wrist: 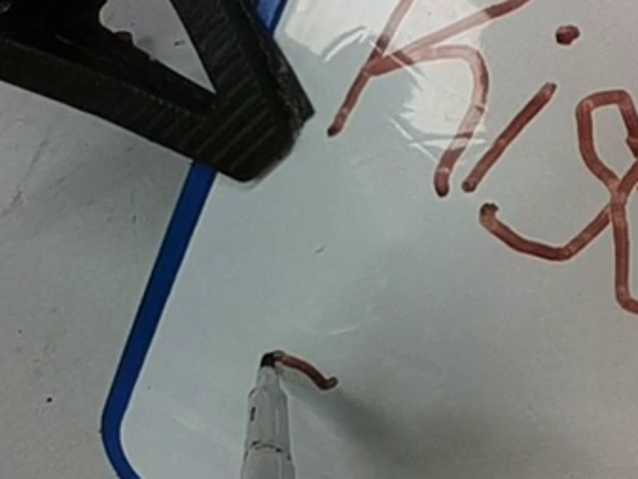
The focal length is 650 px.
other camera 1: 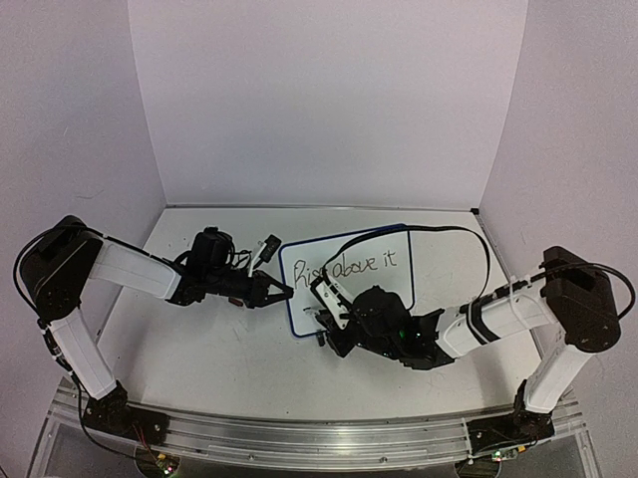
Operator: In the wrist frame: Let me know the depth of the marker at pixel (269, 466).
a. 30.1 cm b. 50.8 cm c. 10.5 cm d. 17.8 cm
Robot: c.
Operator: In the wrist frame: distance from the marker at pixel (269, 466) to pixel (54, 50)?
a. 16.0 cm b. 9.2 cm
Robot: b.
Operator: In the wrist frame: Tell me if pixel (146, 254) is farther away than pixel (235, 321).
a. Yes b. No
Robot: a.
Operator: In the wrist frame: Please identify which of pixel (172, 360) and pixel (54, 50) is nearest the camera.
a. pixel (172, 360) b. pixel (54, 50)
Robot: b.
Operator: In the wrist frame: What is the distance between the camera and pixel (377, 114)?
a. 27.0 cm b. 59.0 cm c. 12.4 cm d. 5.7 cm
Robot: c.
